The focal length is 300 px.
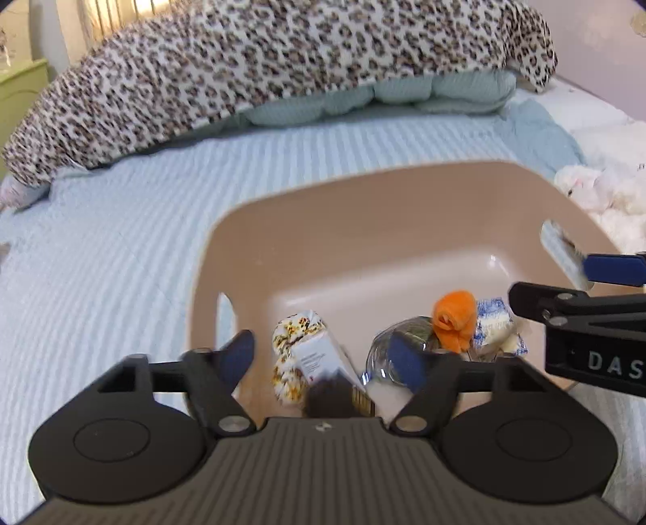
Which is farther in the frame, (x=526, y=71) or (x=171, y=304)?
(x=526, y=71)

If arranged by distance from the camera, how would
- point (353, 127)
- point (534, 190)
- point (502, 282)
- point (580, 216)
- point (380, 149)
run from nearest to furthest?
point (580, 216) → point (534, 190) → point (502, 282) → point (380, 149) → point (353, 127)

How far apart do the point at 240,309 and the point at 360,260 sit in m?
0.125

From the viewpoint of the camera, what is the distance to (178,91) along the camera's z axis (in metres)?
0.509

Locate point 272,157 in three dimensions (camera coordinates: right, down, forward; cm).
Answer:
(-9.3, -19.3, 52.3)

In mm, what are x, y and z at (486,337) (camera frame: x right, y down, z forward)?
(137, 62, 224)

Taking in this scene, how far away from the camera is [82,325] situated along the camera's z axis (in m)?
0.284

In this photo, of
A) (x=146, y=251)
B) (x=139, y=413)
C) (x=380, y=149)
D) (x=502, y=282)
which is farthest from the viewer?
(x=380, y=149)

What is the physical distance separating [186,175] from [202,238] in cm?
21.3

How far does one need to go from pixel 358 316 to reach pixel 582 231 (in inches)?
8.80

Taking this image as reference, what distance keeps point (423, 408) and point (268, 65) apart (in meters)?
0.625

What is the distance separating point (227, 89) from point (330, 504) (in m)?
0.662

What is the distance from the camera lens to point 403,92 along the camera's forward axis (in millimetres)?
606

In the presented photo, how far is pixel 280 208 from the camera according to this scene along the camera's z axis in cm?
24.2

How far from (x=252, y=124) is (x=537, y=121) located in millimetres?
665

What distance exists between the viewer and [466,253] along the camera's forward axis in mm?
307

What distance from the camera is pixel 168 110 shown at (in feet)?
1.752

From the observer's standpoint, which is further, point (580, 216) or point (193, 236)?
point (193, 236)

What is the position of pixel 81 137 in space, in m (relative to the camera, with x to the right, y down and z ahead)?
(-0.598, -0.309, 0.514)

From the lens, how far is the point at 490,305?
0.246m

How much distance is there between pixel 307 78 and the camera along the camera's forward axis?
1.728 feet

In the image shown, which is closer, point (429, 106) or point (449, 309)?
point (449, 309)

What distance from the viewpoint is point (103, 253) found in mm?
374
